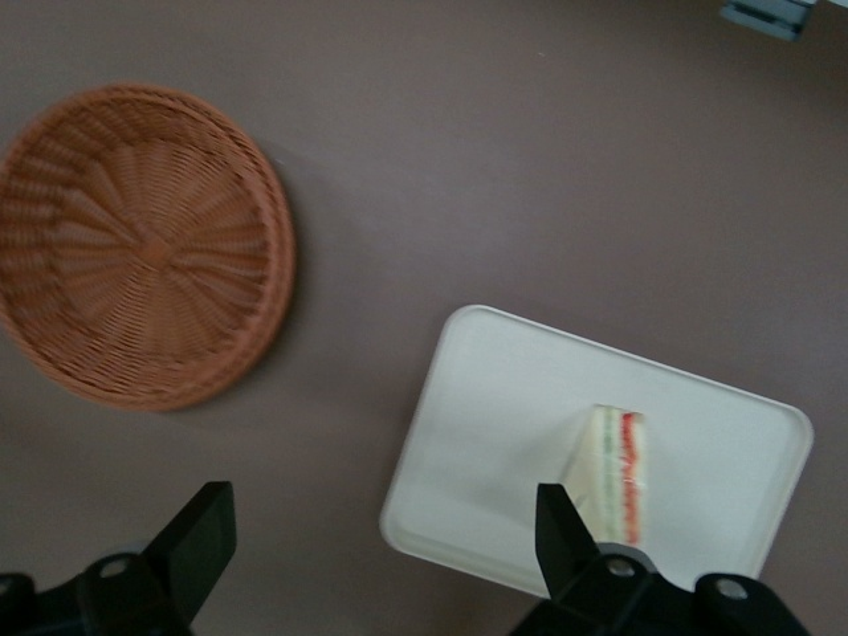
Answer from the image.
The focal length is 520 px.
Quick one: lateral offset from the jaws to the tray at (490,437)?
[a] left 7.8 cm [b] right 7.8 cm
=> b
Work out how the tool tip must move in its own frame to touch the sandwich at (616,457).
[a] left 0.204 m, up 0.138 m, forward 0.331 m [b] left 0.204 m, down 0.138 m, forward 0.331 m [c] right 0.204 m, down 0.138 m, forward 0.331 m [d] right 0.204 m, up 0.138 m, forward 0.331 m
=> c
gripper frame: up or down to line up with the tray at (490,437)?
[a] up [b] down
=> b
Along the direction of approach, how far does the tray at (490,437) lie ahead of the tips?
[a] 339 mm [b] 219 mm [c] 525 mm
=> a
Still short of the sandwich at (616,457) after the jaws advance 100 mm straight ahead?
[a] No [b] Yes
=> b
